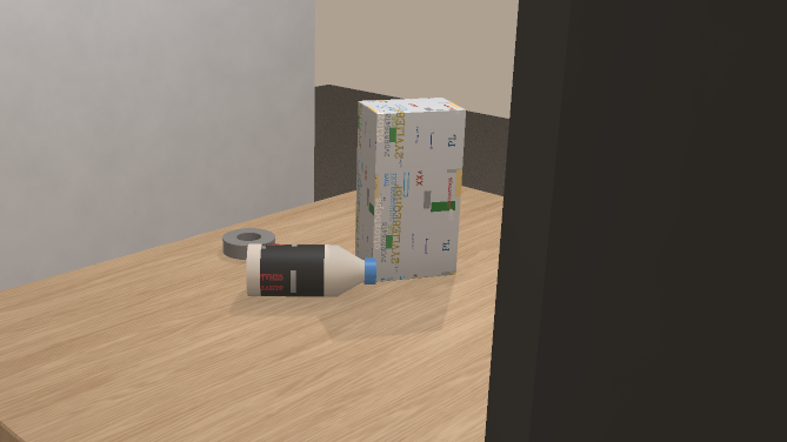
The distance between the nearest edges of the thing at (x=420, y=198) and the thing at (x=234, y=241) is 10.6 centimeters.
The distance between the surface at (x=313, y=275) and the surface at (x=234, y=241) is 18.4 centimeters.
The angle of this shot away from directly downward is 71 deg.
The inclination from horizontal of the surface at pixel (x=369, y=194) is 90 deg.
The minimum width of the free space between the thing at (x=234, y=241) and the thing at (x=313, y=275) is 7.9 centimeters.
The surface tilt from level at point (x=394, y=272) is 90 deg.
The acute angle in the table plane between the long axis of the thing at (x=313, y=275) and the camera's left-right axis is 4 deg.
